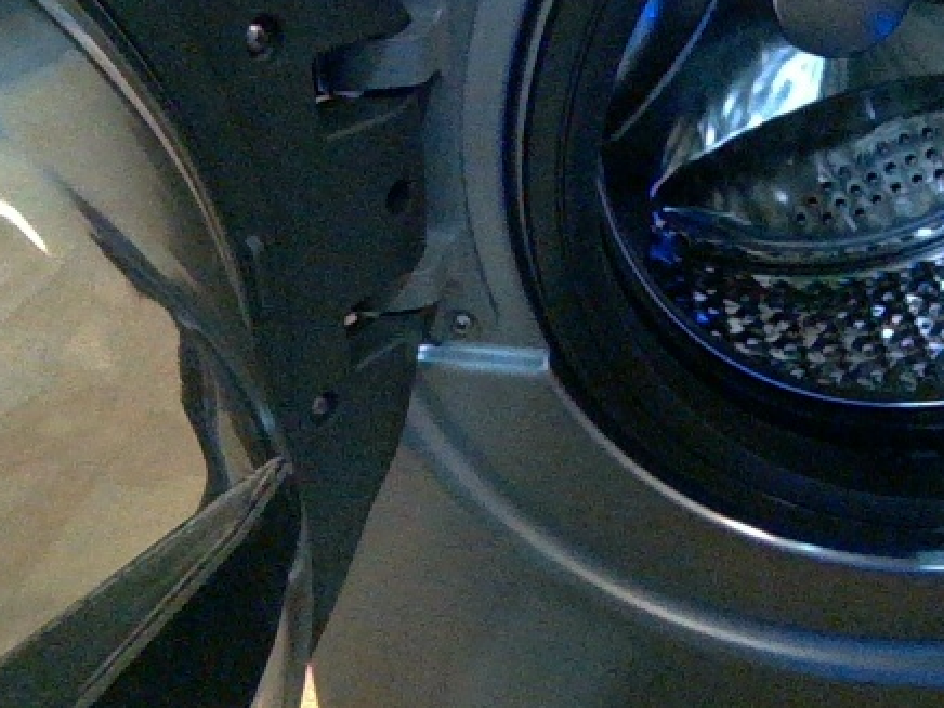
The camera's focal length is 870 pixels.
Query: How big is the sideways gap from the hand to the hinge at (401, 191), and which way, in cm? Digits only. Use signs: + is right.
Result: -6.5
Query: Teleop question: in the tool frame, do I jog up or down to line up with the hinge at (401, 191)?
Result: down
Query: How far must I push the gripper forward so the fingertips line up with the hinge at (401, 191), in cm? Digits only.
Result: 20.4
